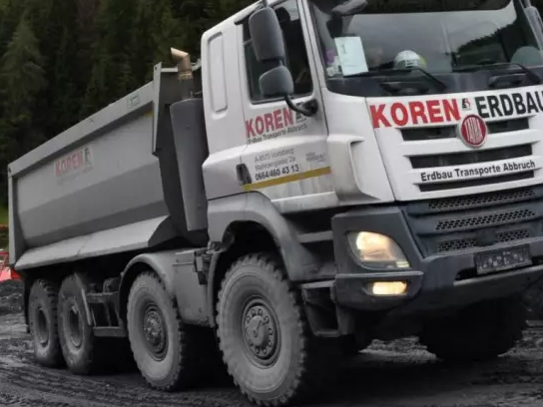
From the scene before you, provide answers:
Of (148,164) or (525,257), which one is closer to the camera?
(525,257)

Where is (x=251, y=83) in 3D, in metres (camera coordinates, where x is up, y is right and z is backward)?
(0.88, -0.15, -6.53)

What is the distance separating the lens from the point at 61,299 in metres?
10.1

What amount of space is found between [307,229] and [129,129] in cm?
272

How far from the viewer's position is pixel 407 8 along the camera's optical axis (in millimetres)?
6203

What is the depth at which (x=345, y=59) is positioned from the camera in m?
5.87

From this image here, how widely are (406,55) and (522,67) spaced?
2.86 ft

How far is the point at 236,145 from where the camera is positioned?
6.70m

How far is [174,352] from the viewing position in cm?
757

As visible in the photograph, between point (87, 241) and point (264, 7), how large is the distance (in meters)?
4.05

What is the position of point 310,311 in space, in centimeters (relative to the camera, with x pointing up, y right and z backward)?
(-72, 26, -594)

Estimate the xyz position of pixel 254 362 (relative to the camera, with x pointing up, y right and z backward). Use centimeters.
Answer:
(-116, -13, -650)

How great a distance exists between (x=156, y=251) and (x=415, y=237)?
286 cm

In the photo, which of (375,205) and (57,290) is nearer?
(375,205)

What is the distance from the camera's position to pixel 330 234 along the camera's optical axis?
19.1ft

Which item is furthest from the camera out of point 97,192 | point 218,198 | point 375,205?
point 97,192

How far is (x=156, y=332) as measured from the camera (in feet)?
25.7

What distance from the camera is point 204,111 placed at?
7144 millimetres

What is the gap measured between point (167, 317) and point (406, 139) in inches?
114

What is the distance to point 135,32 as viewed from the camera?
74.9 m

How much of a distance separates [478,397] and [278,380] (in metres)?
1.35

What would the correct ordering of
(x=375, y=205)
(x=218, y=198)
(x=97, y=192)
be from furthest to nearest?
1. (x=97, y=192)
2. (x=218, y=198)
3. (x=375, y=205)

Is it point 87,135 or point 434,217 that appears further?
point 87,135
